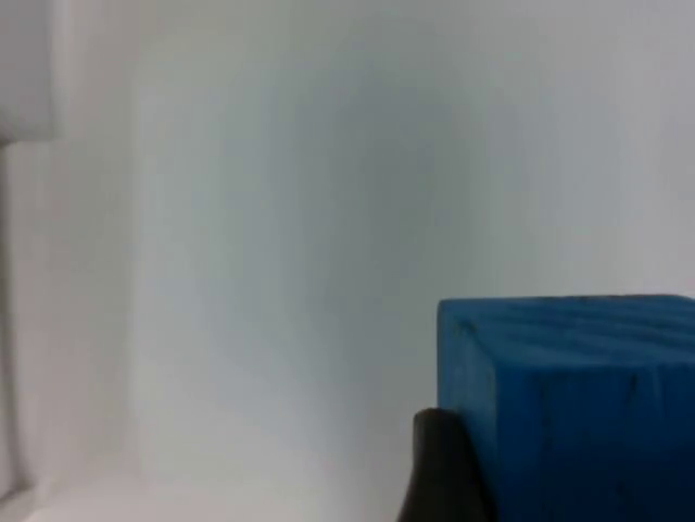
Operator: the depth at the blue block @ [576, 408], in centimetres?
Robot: It's about 8.9 cm away.
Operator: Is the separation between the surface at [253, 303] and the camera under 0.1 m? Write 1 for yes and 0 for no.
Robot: 0
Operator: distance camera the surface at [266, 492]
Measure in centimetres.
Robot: It's about 29.2 cm away.
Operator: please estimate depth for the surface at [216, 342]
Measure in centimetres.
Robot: I'd estimate 29.7 cm.
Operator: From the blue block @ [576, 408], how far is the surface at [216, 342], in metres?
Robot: I get 0.226 m.
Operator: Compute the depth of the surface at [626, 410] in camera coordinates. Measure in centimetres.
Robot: It's 8.9 cm away.
